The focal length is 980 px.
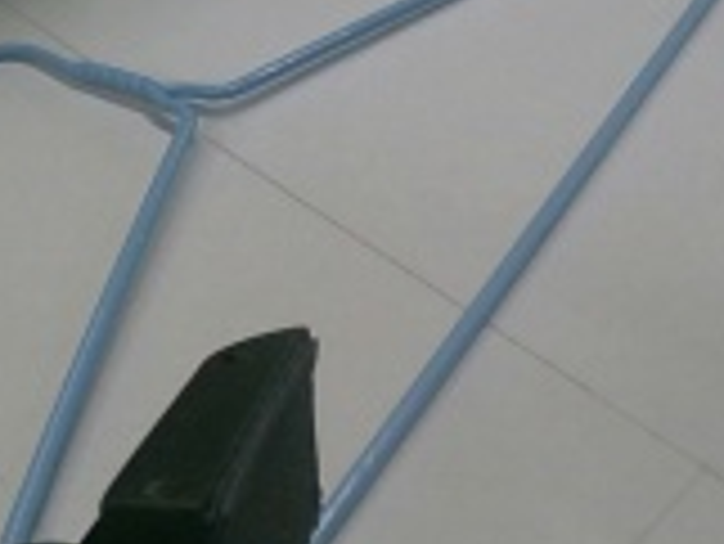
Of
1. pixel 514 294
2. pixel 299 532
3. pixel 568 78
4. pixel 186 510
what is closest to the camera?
pixel 186 510

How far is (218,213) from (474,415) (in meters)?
0.091

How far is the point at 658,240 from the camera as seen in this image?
21.2cm

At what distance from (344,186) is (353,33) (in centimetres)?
6.1

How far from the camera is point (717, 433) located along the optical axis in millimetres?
175

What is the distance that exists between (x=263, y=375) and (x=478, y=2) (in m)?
0.222

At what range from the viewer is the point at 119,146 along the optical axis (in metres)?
0.273

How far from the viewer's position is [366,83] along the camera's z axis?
10.75 inches

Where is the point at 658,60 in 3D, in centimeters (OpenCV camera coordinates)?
(7.9, -5.6, 25.6)

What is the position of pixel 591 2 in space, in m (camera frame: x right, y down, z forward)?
(0.067, -0.077, 0.281)

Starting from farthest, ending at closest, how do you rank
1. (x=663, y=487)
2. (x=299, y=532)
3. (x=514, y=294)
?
(x=514, y=294) > (x=663, y=487) > (x=299, y=532)

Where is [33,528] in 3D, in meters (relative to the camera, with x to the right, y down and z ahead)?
(-0.062, 0.049, 0.191)

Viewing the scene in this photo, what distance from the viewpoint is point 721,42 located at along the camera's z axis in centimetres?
25.7

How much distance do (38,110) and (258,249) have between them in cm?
9.7

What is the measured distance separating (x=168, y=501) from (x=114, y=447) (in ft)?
0.449

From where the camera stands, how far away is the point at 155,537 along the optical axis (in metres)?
0.071

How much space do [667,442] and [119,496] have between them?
12.9 cm

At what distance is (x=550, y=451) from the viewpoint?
18.0 cm

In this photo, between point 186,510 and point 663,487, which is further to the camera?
point 663,487

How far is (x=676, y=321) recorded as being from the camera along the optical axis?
19.6cm

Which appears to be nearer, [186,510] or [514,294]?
[186,510]

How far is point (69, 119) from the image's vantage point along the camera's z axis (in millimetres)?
286

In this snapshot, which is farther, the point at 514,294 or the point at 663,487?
the point at 514,294
